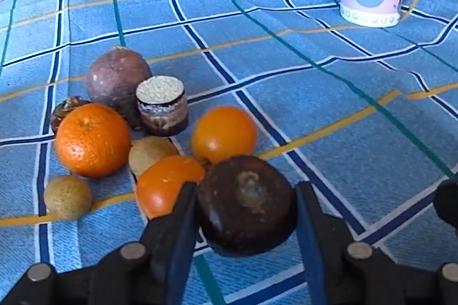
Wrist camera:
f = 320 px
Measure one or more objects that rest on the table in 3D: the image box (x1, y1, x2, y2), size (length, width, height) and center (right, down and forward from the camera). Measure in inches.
1. small brown longan: [43, 175, 92, 221], [1.0, 0.8, 0.7], [-3.4, 1.1, 6.2] in

